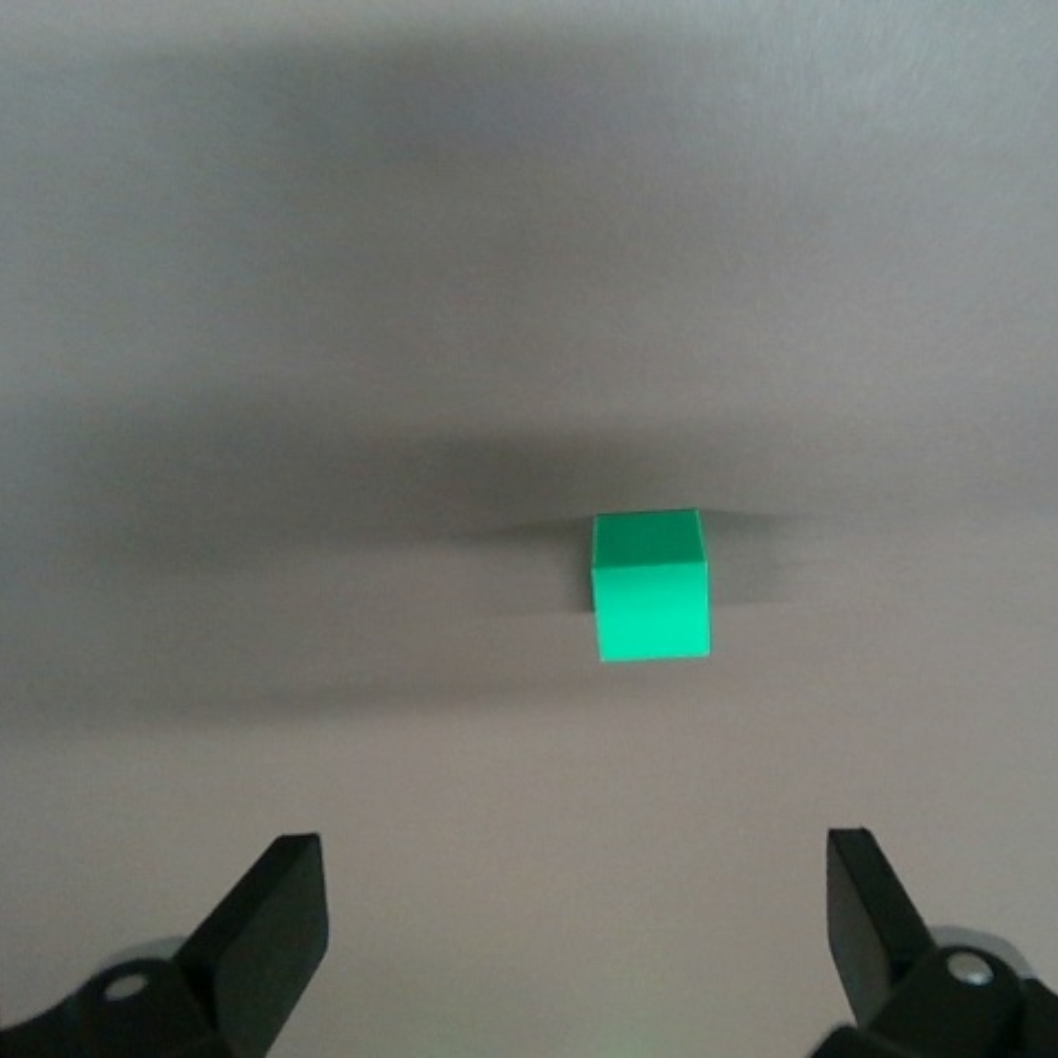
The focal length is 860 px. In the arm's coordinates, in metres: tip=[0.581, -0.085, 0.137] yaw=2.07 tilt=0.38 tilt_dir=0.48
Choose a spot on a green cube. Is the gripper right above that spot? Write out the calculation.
Green cube: pixel (651, 552)
Going straight down, the gripper lands at: (595, 584)
Offset right in the image ≈ 0.016 m
Offset up in the image ≈ 0.006 m
Image right, in the arm's axes = (cos(yaw), sin(yaw)) = (cos(2.07), sin(2.07)) = (-0.479, 0.878)
Image up, in the arm's axes = (-sin(yaw), cos(yaw)) = (-0.878, -0.479)
Move = offset right × image right + offset up × image up = 0.016 × (-0.479, 0.878) + 0.006 × (-0.878, -0.479) = (-0.013, 0.011) m
New position = tip + move = (0.581, -0.085) + (-0.013, 0.011) = (0.568, -0.074) m
Length of the move = √((-0.013)² + 0.011²) = 0.017 m
Lined up (within 0.02 m)? 0.017 < 0.02, so yes
